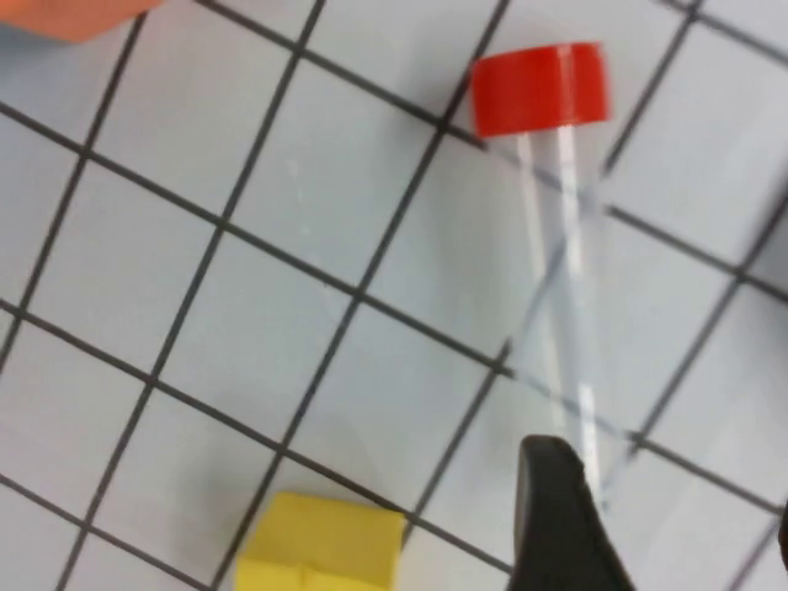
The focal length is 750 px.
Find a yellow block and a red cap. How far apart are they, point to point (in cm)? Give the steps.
Yellow block: pixel (318, 542), depth ≈ 18.6 cm
Red cap: pixel (542, 86), depth ≈ 16.4 cm
Difference across the image ≈ 11.8 cm
Depth difference = 18.6 - 16.4 = 2.2 cm
Distance = √(difference across the image² + depth difference²) = √(11.8² + 2.2²) = 12.0 cm
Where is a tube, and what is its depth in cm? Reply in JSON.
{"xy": [560, 283], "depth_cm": 18.7}
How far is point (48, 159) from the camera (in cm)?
20.2
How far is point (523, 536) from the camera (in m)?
0.082
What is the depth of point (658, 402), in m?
0.188
